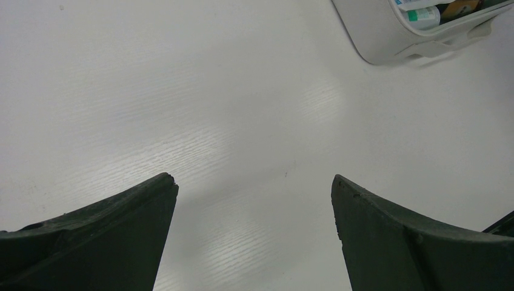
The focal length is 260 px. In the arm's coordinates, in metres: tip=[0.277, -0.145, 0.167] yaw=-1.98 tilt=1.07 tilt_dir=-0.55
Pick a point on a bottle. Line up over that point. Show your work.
Bottle: at (423, 18)
Spot straight below the gripper: (224, 185)
Offset right in the picture ≈ 0.247 m
Offset up in the picture ≈ 0.216 m
Picture right, in the arm's axes = (cos(yaw), sin(yaw)) = (cos(-1.98), sin(-1.98)) = (-0.398, -0.917)
Picture up, in the arm's axes = (-sin(yaw), cos(yaw)) = (0.917, -0.398)
Move = offset right · picture right + offset up · picture up = 0.247 · (-0.398, -0.917) + 0.216 · (0.917, -0.398) = (0.100, -0.312) m
New position = tip + move = (0.277, -0.145) + (0.100, -0.312) = (0.377, -0.457) m
Length of the move = √(0.100² + (-0.312)²) = 0.328 m
Lined up to begin with (within 0.02 m)? 0.328 ≥ 0.02, so no
